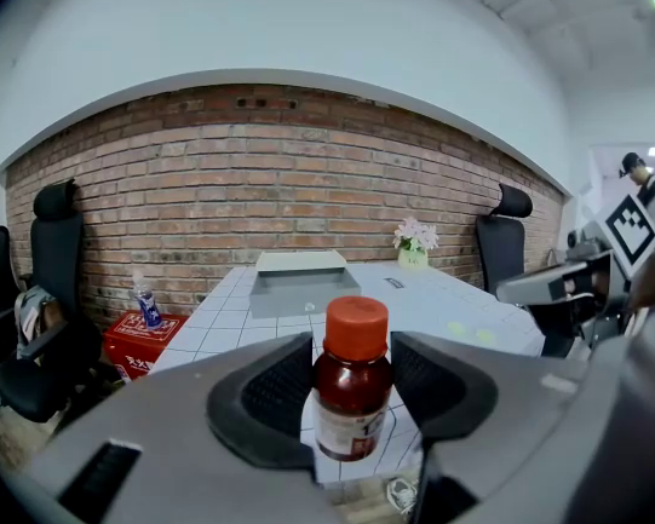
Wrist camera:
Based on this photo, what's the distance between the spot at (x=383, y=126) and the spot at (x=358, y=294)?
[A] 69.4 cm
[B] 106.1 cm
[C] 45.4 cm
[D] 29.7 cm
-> A
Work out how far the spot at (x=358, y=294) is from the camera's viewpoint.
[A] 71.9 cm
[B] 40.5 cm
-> B
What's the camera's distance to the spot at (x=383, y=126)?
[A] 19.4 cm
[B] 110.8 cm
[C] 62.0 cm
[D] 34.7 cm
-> C
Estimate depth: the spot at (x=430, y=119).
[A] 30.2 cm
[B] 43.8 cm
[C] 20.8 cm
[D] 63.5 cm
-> D
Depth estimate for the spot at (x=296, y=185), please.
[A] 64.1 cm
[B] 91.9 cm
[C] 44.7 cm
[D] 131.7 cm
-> A
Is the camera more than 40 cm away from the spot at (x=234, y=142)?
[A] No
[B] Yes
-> B
